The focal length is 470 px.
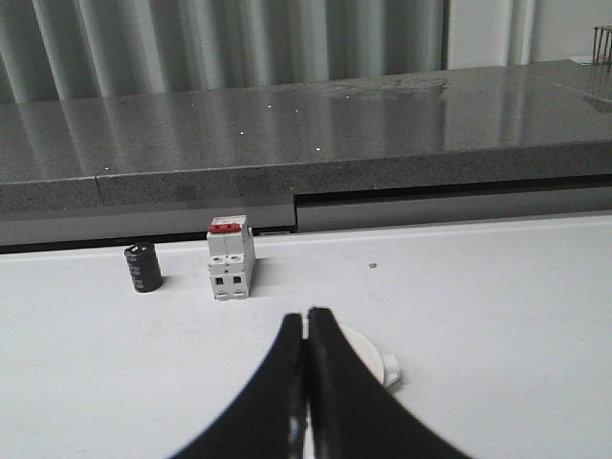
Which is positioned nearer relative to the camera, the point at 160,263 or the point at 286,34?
the point at 160,263

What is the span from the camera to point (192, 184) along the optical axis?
0.560 m

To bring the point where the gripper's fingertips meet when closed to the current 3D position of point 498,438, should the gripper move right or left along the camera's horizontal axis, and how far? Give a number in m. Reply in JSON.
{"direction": "right", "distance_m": 0.123}

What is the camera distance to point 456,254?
0.517 metres

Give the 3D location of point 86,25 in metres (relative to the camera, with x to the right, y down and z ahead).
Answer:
(-0.448, -0.400, 0.984)

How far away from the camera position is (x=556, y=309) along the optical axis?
0.420m

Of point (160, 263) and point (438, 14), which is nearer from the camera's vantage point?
point (160, 263)

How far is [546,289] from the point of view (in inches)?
17.64

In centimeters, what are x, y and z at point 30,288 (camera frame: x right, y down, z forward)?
(-29.9, 7.7, 52.2)

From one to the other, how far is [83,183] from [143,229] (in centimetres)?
8.7

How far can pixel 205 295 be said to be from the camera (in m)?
0.482

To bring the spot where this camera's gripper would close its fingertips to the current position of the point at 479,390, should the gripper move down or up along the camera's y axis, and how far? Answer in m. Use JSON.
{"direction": "down", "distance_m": 0.092}

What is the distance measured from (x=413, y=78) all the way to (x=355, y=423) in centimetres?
101.5

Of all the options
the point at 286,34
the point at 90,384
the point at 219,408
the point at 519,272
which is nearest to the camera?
the point at 219,408

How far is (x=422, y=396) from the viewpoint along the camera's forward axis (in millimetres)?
342

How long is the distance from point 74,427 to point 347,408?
0.339 m

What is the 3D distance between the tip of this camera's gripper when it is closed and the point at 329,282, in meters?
0.373

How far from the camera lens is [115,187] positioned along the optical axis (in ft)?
1.835

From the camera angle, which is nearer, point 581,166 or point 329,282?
point 329,282

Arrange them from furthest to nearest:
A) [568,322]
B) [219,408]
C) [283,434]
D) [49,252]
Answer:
1. [49,252]
2. [568,322]
3. [219,408]
4. [283,434]

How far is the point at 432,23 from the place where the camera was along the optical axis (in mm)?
1012

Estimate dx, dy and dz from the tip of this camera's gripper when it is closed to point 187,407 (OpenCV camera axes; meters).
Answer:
(-0.088, 0.107, 0.232)

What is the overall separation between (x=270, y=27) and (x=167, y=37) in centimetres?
21.8

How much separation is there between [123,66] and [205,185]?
62.2 centimetres

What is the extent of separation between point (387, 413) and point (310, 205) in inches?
20.25

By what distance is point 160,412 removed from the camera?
347mm

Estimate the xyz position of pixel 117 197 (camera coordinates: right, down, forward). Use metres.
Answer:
(-0.221, -0.025, 0.564)
